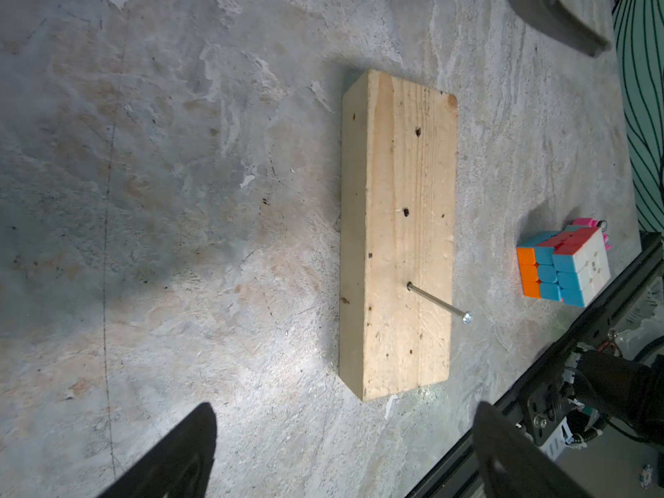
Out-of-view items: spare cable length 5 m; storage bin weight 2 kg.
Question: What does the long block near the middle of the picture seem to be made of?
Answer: Wood

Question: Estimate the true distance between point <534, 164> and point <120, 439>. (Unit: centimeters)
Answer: That's roughly 42.7 centimetres.

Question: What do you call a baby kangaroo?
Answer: A joey

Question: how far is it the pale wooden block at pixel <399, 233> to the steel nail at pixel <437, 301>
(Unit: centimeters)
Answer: 4.9 centimetres or so.

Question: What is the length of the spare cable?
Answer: 5 m

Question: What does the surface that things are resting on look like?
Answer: It is a mottled grey surface with a worn, stone-like look.

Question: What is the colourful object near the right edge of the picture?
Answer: A puzzle cube

